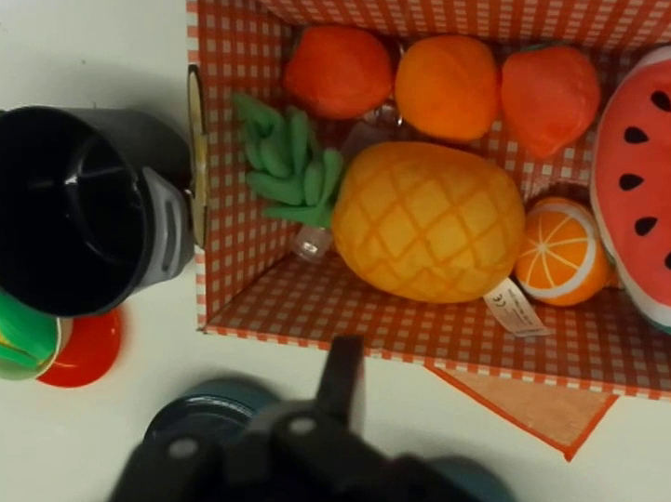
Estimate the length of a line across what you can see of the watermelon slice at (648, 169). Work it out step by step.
Actual size ~ 13.1 cm
Edges: (640, 60), (660, 330)
Size in the image = sqrt((660 - 640)**2 + (330 - 60)**2) = 271 px
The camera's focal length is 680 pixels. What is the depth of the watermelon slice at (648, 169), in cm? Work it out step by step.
Distance from the camera = focal length * actual size / size in the image = 680 * 13.1 / 271 = 32.9 cm
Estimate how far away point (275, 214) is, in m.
0.355
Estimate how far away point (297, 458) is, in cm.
10.7
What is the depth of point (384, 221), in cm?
32.8
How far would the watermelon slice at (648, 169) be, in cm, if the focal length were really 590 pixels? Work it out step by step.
Distance from the camera = focal length * actual size / size in the image = 590 * 13.1 / 271 = 28.5 cm
